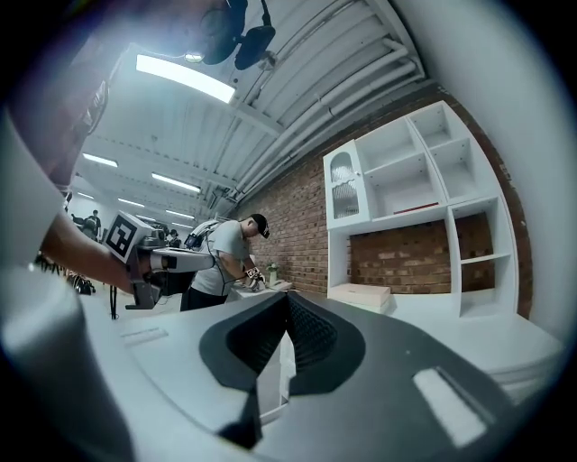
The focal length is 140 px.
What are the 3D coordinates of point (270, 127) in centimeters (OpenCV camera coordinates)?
(-23.7, -138.0, 164.8)

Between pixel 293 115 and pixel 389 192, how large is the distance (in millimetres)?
1675

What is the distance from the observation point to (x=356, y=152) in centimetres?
84.6

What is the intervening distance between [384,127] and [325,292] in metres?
1.427

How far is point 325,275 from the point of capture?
1226 mm

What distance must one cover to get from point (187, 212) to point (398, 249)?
6.440 meters

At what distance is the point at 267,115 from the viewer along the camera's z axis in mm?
1642

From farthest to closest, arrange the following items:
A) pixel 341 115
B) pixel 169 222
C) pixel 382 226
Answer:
1. pixel 169 222
2. pixel 341 115
3. pixel 382 226

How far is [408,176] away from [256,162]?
2040mm

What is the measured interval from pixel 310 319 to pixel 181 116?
9.271 feet

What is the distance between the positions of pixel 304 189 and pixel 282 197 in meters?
0.475

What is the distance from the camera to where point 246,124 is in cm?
176.9

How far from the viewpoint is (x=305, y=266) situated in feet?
4.768

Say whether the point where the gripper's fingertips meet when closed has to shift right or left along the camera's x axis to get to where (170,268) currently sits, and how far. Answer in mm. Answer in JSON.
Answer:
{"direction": "left", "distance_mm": 169}

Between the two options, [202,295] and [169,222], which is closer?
[202,295]

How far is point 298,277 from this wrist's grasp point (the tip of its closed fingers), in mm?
1478

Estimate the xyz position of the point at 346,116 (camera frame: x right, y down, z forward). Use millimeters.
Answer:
(650, -1229, 1212)

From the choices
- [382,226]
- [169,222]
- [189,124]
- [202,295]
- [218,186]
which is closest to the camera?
[382,226]

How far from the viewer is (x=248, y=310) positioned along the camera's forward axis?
7.6cm

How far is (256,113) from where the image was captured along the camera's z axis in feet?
4.987

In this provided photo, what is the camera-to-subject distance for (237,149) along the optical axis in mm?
2278

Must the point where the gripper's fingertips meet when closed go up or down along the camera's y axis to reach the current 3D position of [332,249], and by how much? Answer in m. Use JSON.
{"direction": "down", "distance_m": 0.099}

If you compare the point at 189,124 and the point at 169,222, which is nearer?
the point at 189,124

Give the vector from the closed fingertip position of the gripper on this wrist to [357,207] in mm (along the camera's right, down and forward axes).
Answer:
(433, -178, 679)

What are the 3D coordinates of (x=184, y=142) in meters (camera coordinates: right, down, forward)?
(-1.963, -1.618, 1.981)

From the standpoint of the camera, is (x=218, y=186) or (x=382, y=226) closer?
(x=382, y=226)

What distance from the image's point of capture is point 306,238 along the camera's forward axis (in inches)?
60.24
